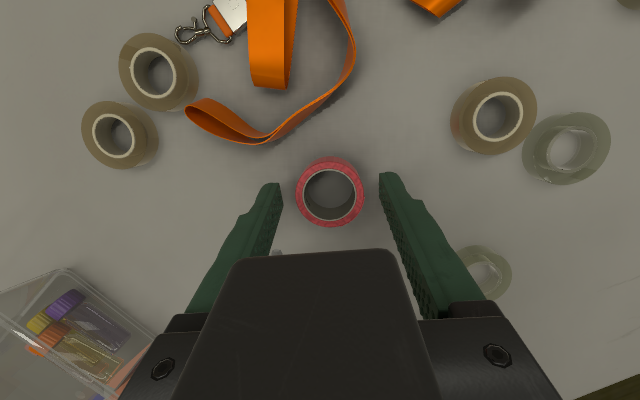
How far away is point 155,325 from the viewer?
9.28 inches

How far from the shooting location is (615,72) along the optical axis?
6.34 inches

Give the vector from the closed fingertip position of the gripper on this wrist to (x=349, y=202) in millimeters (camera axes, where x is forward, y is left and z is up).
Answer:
(15, -14, -8)

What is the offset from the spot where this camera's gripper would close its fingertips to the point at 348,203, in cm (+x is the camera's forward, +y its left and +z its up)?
(1.6, -1.3, -0.9)

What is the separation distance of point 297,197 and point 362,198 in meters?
0.041

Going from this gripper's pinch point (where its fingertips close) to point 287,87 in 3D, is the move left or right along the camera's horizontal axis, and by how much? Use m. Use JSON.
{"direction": "left", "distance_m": 0.026}

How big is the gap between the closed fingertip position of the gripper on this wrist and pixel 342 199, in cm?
2.7

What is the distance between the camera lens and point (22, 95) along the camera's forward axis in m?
0.184

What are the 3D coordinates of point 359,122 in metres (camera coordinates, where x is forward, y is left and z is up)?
(0.177, -0.026, 0.051)

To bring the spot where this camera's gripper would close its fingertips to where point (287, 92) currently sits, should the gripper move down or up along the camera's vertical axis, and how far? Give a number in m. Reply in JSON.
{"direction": "up", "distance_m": 0.063}

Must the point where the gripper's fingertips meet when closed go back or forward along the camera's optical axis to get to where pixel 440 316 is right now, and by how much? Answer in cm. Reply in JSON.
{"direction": "back", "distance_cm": 9.3}

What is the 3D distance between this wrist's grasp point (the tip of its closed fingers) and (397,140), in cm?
5.7

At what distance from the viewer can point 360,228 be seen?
0.199 meters

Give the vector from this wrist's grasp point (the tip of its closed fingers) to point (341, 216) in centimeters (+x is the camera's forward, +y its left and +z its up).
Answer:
(0.4, -0.8, -1.7)

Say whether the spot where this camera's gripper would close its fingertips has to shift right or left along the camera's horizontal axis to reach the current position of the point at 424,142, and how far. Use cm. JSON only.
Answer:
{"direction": "right", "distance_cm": 6.3}

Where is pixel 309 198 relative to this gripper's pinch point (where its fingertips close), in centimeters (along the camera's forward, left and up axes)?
(2.0, 1.3, -0.5)

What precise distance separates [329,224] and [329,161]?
0.041m

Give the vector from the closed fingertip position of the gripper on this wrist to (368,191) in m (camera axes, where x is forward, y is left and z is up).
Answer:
(0.022, -0.028, 0.000)

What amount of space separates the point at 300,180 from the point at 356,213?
0.041 meters

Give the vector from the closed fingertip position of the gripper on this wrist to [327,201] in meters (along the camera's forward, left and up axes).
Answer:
(0.026, 0.001, -0.008)
